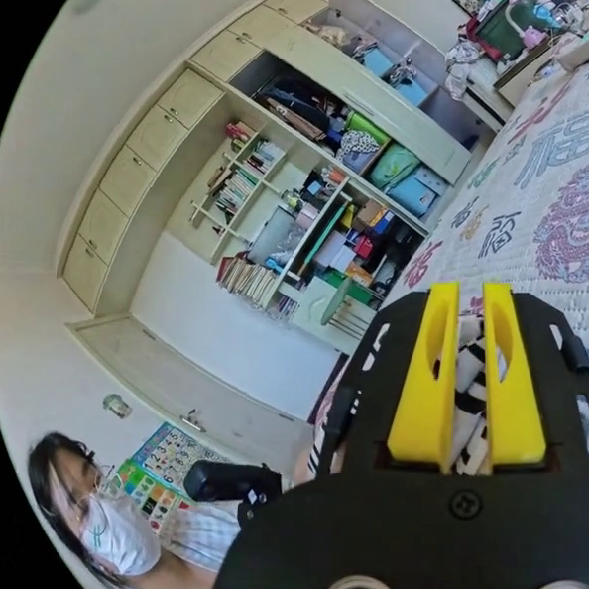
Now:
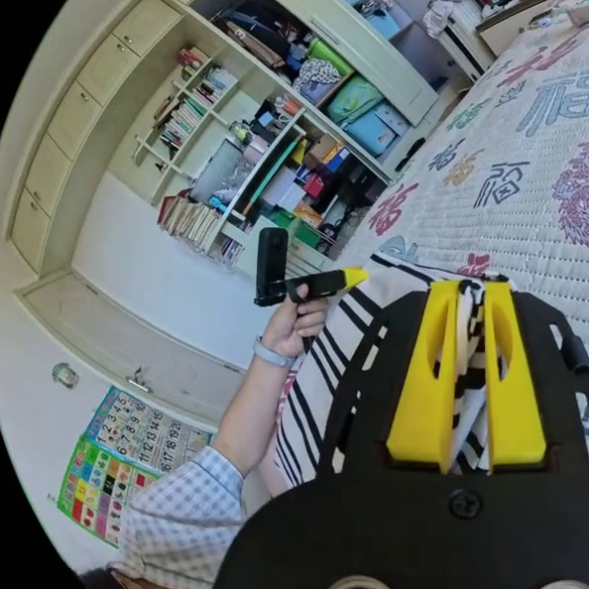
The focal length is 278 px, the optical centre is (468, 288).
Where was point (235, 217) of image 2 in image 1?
[290, 277]
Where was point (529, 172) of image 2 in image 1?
[519, 221]
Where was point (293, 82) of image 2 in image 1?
[335, 153]
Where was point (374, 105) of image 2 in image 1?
[412, 169]
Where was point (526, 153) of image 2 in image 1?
[519, 204]
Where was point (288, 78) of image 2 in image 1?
[331, 149]
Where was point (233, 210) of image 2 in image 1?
[288, 271]
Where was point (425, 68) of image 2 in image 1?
[456, 130]
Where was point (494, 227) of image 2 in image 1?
[490, 273]
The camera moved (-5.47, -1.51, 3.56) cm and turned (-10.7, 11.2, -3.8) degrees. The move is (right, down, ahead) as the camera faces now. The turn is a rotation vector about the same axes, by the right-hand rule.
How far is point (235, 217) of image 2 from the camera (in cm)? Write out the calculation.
Match in image 1: (290, 277)
Lens distortion: too large to triangulate
Depth by eye ≈ 137.7 cm
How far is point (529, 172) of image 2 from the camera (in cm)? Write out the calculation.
Match in image 1: (519, 221)
Lens distortion: too large to triangulate
Depth by eye ≈ 26.2 cm
